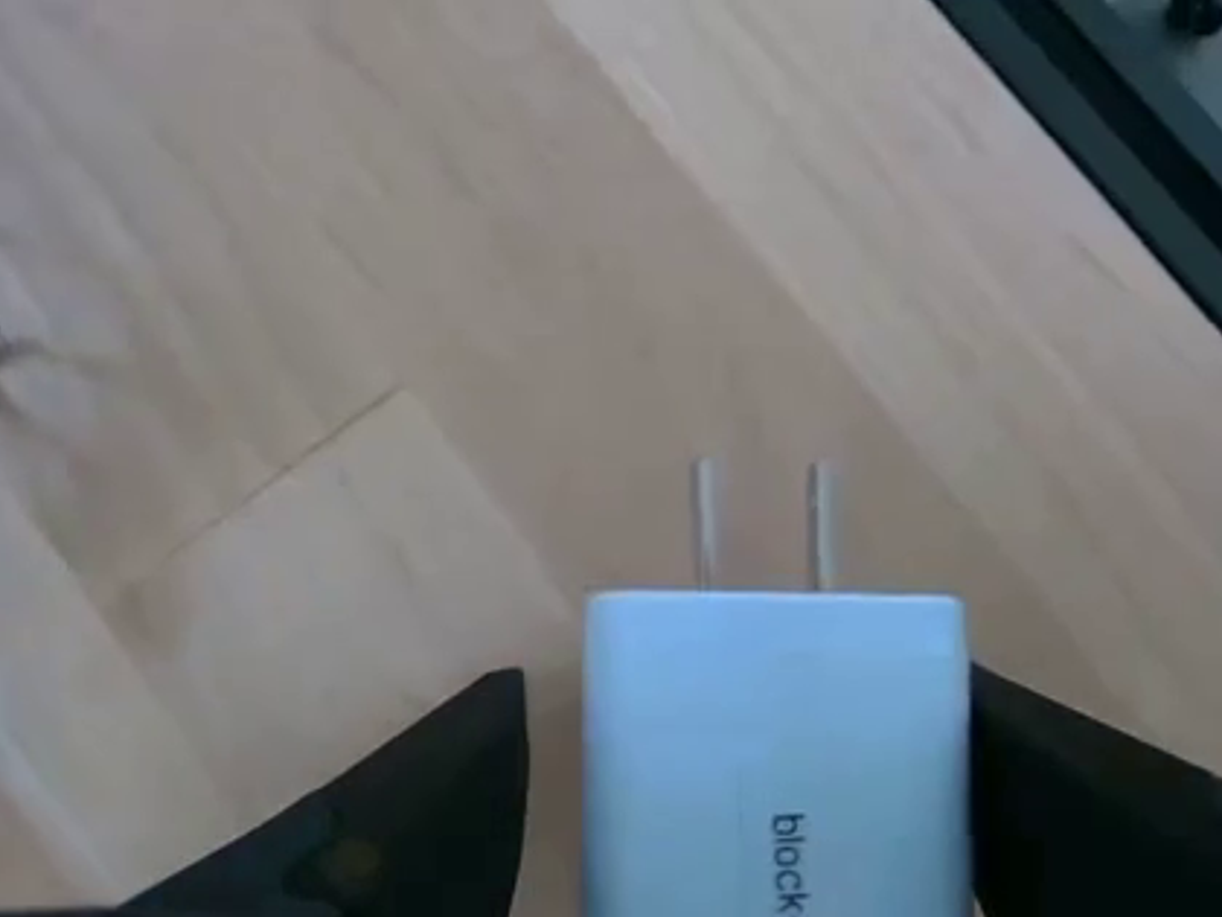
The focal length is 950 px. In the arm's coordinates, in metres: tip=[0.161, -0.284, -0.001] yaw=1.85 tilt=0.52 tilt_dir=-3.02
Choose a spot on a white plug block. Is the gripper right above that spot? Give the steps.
White plug block: at (775, 700)
Going straight down, the gripper lands at: (723, 694)
Gap right in the image ≈ 0.001 m
Gap up in the image ≈ 0.000 m
Image right, in the arm's axes = (cos(yaw), sin(yaw)) = (cos(1.85), sin(1.85)) = (-0.276, 0.961)
Image up, in the arm's axes = (-sin(yaw), cos(yaw)) = (-0.961, -0.276)
Move = gap right × image right + gap up × image up = 0.001 × (-0.276, 0.961) + 0.000 × (-0.961, -0.276) = (0.000, 0.001) m
Goal = tip + move = (0.161, -0.284) + (0.000, 0.001) = (0.161, -0.283) m
Length of the move = √(0.000² + 0.001²) = 0.001 m
Lined up (within 0.02 m)? 0.001 < 0.02, so yes
